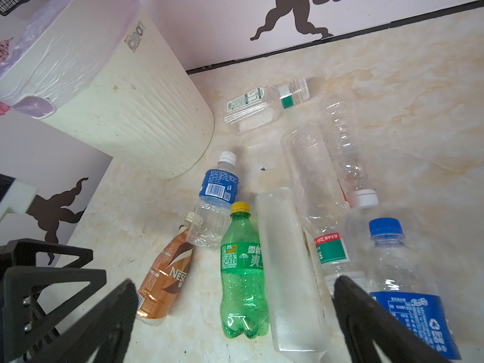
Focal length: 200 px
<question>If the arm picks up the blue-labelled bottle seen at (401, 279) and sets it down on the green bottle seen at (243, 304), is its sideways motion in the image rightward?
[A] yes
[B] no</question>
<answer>[B]</answer>
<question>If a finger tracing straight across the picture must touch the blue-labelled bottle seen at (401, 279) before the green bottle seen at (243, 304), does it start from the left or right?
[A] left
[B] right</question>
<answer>[B]</answer>
